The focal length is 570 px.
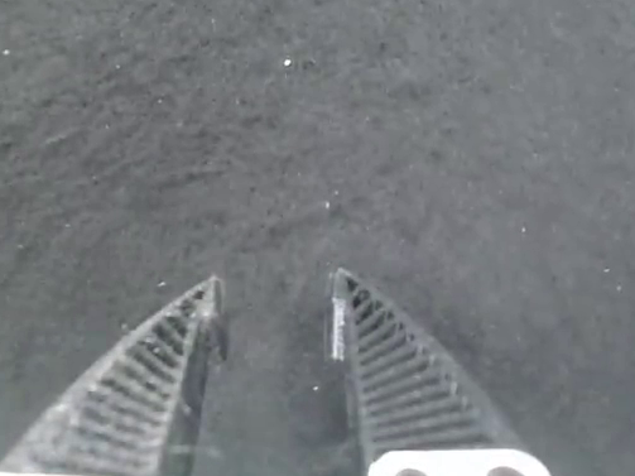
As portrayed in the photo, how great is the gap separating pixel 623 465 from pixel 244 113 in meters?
0.142

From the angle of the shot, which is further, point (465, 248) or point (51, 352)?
point (465, 248)

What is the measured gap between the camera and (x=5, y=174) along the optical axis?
154 millimetres

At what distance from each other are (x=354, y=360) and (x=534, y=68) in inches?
4.78

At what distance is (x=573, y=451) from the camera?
16.1 centimetres

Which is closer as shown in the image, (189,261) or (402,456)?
(402,456)

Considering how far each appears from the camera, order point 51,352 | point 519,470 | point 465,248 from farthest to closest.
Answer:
point 465,248
point 51,352
point 519,470

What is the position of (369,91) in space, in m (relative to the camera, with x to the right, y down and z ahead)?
(0.016, -0.044, 0.173)

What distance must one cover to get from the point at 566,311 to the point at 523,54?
0.079 meters

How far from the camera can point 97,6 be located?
6.54 inches

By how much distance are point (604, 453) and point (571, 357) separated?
26 mm

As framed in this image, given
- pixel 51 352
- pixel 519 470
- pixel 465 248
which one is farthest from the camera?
pixel 465 248

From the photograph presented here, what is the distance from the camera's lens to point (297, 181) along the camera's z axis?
0.165 meters

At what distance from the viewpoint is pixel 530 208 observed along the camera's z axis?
0.567 ft

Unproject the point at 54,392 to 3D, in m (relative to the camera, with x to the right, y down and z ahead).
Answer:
(-0.067, 0.040, 0.145)

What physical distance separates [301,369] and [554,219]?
0.283ft

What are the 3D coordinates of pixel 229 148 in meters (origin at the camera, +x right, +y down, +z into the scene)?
(-0.026, -0.026, 0.164)

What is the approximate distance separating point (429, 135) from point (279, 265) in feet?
0.196

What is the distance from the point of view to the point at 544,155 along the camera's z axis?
0.177 meters

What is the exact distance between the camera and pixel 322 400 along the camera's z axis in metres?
0.154

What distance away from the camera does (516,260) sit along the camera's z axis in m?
0.169

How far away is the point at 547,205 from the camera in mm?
174

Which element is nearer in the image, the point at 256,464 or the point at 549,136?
the point at 256,464
